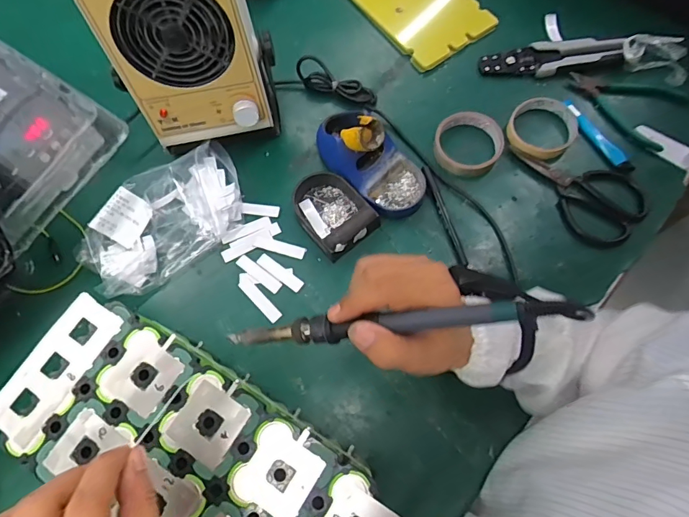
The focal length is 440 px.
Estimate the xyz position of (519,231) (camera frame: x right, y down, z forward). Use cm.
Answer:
(21.1, -3.2, 53.4)

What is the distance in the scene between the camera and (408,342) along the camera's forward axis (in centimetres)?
29.7

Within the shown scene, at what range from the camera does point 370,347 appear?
0.291m

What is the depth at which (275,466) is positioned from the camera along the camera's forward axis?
0.337 metres

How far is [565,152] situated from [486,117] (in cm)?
11.4

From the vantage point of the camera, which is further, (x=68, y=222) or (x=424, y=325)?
(x=68, y=222)

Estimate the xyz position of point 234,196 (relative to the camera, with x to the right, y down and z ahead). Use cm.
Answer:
(-13.6, -7.7, 55.2)

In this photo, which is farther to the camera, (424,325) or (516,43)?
(516,43)

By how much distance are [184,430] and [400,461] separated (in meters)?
0.227

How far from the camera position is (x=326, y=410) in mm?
478

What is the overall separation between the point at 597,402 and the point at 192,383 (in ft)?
1.022

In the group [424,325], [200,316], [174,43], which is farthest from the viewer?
[200,316]

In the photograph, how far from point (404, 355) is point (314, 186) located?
0.323 metres

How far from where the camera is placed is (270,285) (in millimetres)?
527

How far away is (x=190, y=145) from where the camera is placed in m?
0.593

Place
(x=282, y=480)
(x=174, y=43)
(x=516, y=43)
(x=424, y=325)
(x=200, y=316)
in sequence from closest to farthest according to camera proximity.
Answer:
(x=424, y=325) → (x=282, y=480) → (x=174, y=43) → (x=200, y=316) → (x=516, y=43)

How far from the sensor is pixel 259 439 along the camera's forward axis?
0.343 meters

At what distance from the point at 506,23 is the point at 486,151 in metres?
0.196

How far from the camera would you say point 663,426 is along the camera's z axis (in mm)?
284

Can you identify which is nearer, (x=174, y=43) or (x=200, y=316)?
(x=174, y=43)

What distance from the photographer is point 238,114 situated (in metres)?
0.509

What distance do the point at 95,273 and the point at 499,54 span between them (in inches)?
23.46

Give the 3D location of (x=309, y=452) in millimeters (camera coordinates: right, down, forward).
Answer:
(-27, 147, 338)
